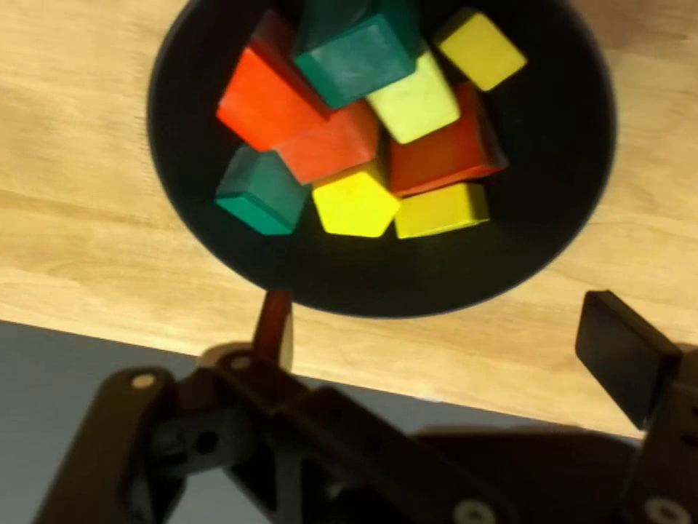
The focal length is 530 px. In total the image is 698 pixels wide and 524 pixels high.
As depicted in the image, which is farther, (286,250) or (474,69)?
(286,250)

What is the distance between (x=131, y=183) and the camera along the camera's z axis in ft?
1.004

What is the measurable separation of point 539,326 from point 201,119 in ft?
0.841

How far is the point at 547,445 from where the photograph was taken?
3.61 inches

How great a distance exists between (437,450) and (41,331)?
441 mm

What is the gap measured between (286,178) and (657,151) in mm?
177

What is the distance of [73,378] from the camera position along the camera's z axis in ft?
1.464

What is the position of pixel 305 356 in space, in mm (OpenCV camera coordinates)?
(-34, 74, 416)

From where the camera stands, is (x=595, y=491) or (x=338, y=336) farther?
(x=338, y=336)

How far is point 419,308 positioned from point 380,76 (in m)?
0.113

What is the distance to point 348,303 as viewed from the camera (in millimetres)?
265

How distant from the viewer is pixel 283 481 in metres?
0.096

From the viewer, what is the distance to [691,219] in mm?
283

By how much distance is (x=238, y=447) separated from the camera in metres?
0.115

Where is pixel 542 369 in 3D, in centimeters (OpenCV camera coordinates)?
(14.2, 7.9, 39.5)

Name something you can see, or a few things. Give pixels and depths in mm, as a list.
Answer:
- larger green block [358, 62]: 189 mm
- flatter yellow block [443, 211]: 243 mm
- small yellow block [489, 54]: 204 mm
- dark red block [438, 160]: 227 mm
- bright yellow block [356, 208]: 243 mm
- orange block [266, 101]: 200 mm

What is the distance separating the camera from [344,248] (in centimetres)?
27.7

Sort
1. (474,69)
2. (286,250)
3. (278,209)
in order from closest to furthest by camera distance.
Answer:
(474,69) < (278,209) < (286,250)
